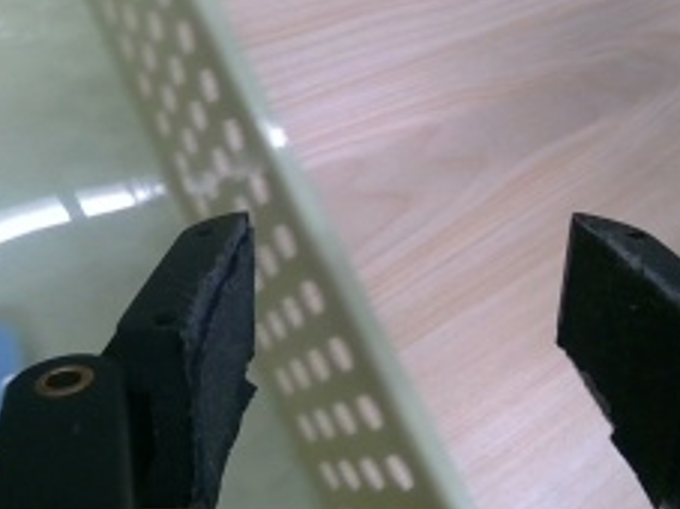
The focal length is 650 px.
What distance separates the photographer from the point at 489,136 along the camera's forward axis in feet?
0.907

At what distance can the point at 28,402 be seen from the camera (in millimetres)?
65

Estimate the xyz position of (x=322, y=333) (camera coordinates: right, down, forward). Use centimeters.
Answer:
(-0.4, 1.9, 16.2)

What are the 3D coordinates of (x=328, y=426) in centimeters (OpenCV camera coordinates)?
(-0.3, 4.7, 18.1)

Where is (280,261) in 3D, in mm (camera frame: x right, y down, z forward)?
(-15, 2, 169)

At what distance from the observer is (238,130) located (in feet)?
0.529

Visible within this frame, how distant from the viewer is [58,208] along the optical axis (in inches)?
8.39

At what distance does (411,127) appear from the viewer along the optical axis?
0.266 metres

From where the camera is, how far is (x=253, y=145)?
15.8cm

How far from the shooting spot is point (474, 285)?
0.253 m

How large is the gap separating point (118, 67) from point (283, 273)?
11.5 centimetres

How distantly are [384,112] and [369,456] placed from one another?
0.487 ft

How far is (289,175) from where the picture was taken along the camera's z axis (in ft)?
0.493

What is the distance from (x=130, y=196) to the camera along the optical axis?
221 mm

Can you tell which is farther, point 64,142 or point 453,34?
point 453,34

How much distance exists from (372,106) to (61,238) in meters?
0.128

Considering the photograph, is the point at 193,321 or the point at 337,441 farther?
the point at 337,441

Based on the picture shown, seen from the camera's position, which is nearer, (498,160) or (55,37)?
(55,37)

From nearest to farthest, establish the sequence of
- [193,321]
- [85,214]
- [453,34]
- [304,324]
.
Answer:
[193,321]
[304,324]
[85,214]
[453,34]

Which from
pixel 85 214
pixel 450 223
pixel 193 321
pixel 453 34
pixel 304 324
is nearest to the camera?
pixel 193 321

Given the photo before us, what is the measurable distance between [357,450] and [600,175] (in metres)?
0.186

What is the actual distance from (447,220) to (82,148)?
138mm

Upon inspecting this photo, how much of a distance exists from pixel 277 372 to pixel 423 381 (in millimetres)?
61
